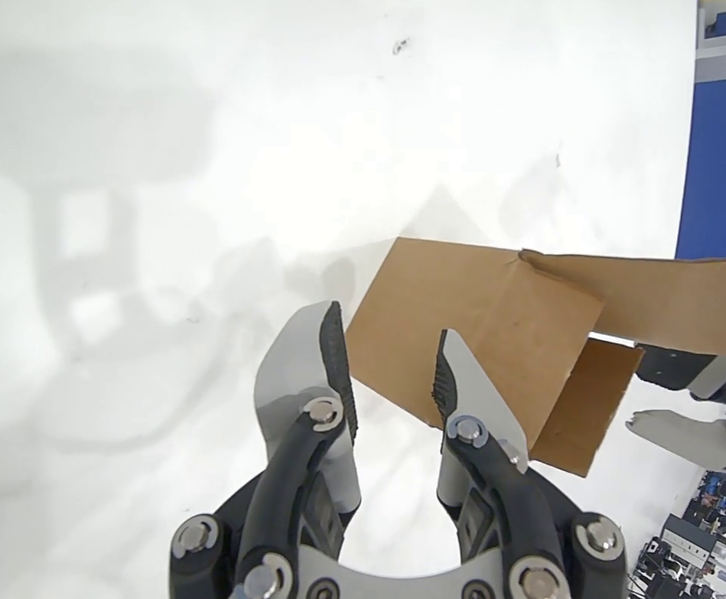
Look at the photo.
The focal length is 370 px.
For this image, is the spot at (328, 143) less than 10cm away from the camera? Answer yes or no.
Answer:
no
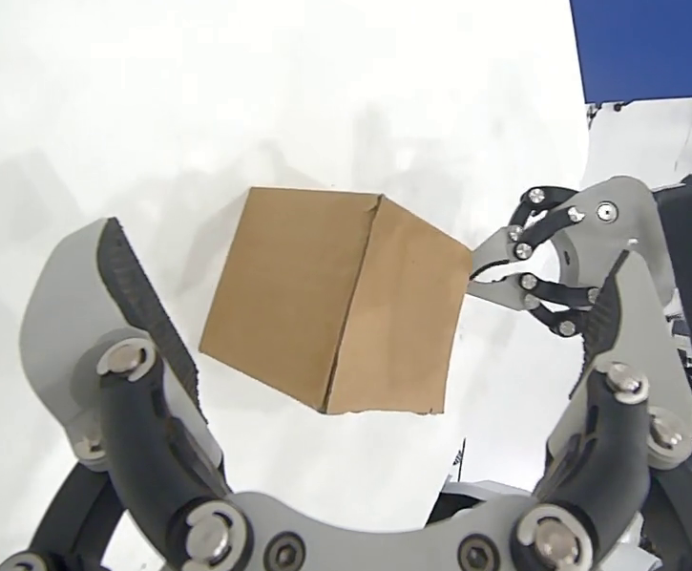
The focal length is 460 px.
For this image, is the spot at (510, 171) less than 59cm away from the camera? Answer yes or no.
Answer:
yes
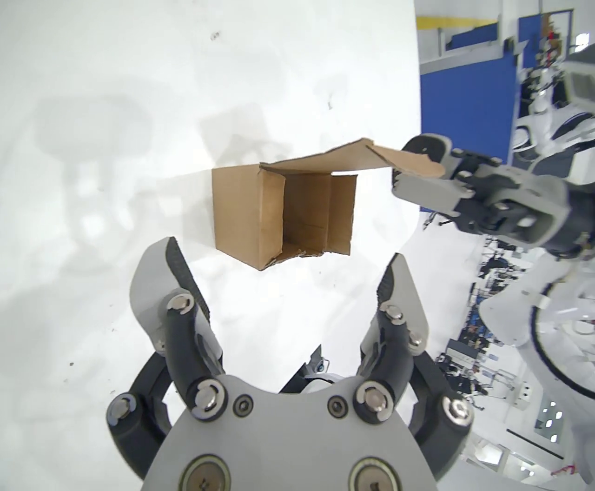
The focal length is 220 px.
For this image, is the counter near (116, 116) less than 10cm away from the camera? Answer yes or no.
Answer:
no
